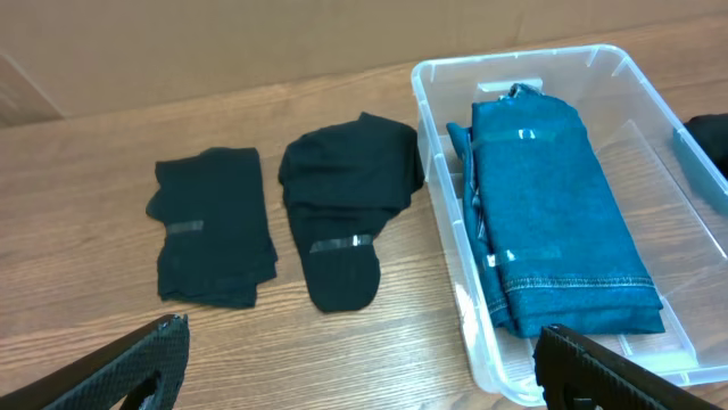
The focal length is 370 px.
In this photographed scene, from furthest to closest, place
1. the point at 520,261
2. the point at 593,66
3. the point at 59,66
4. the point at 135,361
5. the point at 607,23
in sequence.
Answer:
1. the point at 607,23
2. the point at 59,66
3. the point at 593,66
4. the point at 520,261
5. the point at 135,361

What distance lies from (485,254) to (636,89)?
0.28 m

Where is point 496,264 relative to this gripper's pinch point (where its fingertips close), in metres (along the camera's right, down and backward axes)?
(0.143, 0.030, -0.304)

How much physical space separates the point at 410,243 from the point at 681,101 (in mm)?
527

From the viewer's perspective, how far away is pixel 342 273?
44.8cm

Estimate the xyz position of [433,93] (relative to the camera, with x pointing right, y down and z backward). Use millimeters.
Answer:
(91, -149, -490)

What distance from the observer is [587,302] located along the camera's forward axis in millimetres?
372

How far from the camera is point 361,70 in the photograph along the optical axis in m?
0.67

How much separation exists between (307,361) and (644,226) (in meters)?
0.43

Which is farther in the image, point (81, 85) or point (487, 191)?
point (81, 85)

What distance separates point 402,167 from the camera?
52.1 cm

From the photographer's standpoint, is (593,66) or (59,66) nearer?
(593,66)

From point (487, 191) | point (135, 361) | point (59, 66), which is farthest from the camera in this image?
point (59, 66)

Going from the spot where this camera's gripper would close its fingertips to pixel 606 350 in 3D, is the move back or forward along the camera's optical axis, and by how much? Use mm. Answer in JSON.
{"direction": "back", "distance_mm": 20}

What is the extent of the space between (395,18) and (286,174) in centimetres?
32.1

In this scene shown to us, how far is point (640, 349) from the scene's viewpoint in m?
0.40

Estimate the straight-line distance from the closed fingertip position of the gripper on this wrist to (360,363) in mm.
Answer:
341

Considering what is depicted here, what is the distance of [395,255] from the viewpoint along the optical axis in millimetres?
473

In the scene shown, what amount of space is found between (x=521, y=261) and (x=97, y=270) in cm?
52.1

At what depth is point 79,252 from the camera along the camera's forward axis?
489 millimetres

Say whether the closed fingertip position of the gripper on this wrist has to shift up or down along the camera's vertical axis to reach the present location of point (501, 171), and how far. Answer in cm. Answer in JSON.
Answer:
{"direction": "up", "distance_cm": 7.5}

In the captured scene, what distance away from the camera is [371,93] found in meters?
0.64

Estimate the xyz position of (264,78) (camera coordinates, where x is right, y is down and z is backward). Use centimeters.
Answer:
(-17.6, -22.3, -64.2)

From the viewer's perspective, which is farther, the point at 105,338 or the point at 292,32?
the point at 292,32

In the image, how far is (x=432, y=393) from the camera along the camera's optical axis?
388mm

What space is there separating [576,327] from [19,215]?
734 mm

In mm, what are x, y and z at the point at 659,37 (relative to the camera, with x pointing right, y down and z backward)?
(559, -322, -695)
